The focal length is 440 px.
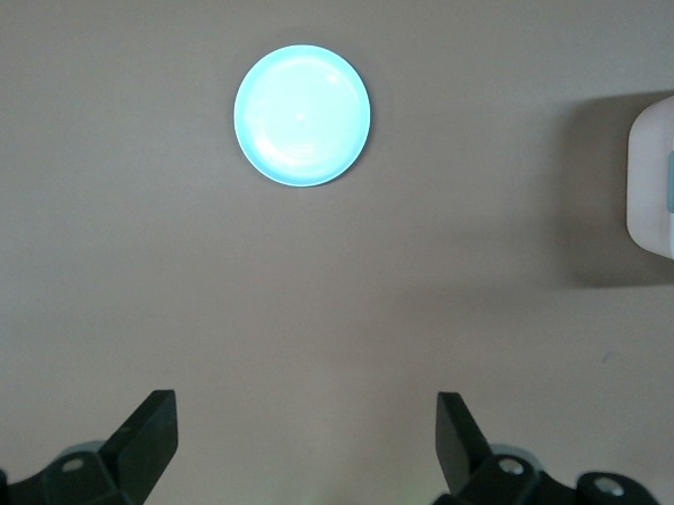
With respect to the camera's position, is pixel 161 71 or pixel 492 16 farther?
pixel 161 71

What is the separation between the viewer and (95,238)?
25.86 inches

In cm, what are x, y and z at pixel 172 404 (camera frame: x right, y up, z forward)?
(-5.8, -5.4, 15.5)

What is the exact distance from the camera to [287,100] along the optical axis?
1.970 feet

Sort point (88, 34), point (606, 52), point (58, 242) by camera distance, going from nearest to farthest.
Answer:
point (606, 52)
point (88, 34)
point (58, 242)

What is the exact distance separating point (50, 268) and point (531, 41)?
0.763 meters

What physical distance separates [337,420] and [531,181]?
448 mm

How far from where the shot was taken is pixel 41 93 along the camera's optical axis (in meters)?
0.628

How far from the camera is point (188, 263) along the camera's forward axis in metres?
0.653

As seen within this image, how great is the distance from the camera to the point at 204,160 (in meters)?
0.628

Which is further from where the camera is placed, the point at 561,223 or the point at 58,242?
the point at 58,242

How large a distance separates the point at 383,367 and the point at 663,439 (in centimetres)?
42.2

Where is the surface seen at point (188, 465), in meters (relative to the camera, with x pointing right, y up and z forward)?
(-0.240, -0.344, 0.706)

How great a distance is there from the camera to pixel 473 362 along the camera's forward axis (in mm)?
647

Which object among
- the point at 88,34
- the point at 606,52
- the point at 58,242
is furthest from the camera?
the point at 58,242

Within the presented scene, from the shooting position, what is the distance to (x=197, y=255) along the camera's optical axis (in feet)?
2.132

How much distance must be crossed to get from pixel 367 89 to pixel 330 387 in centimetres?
43.5

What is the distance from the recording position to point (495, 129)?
594 mm

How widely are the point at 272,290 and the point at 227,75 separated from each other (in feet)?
1.018

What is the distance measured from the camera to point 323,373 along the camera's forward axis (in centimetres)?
66.6

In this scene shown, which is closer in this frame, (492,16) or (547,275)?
(492,16)

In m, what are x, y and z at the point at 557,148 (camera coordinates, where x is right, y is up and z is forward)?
(0.297, 0.140, 0.593)

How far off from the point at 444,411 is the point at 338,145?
504 mm
